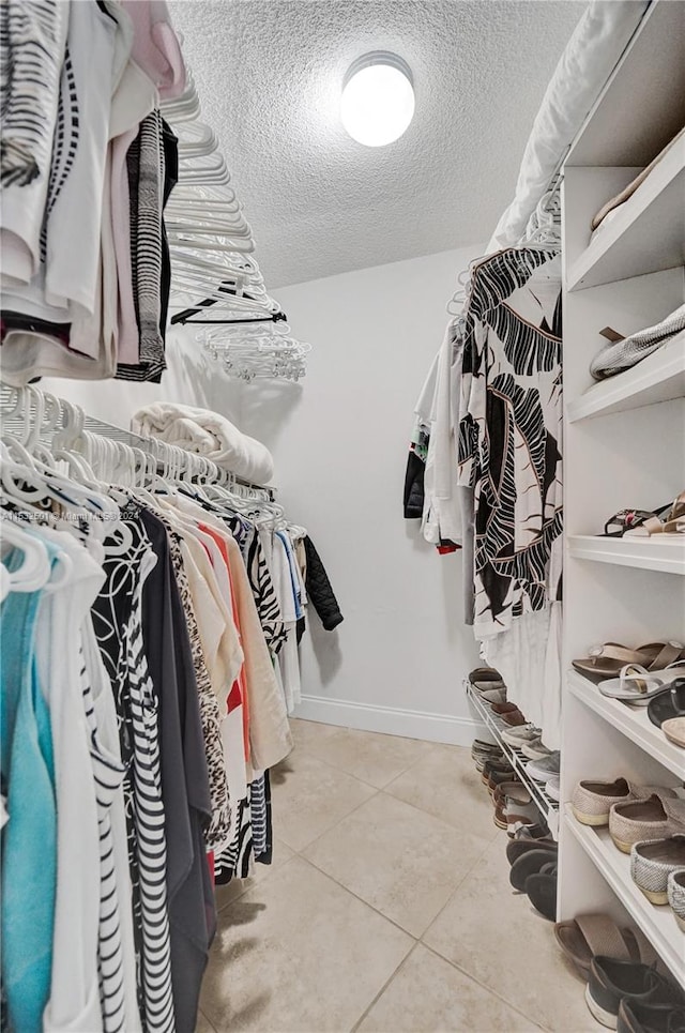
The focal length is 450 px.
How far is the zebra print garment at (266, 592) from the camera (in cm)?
129.5
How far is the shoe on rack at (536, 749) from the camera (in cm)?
137.9
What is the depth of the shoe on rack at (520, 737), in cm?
151.1
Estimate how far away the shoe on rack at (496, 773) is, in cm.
177.3
